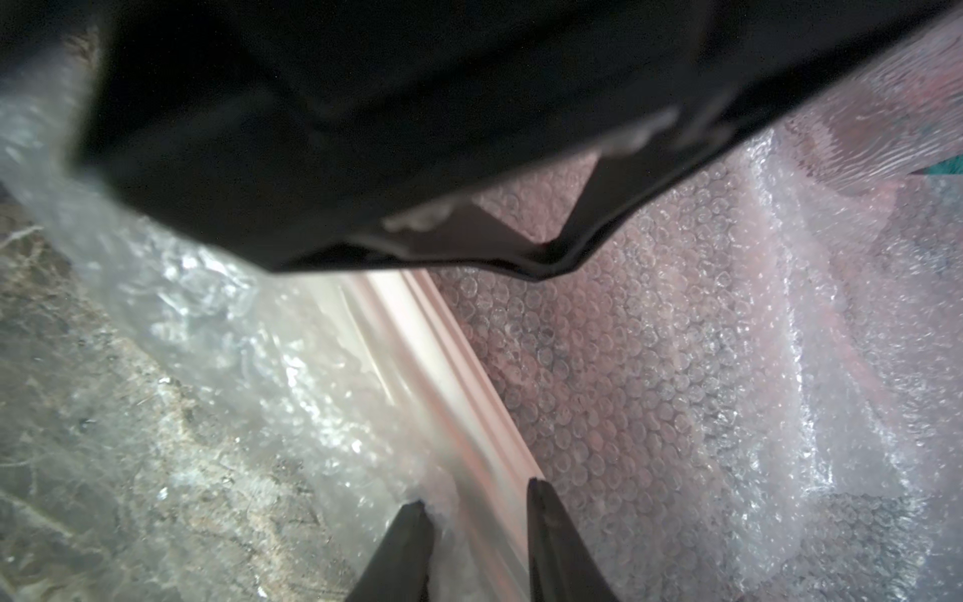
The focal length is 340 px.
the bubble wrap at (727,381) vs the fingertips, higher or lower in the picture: Higher.
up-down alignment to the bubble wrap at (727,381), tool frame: Down 4.6 cm.
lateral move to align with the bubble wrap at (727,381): Right 15.8 cm.
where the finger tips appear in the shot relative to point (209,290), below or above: Below.
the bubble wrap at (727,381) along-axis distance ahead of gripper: 11.1 cm.
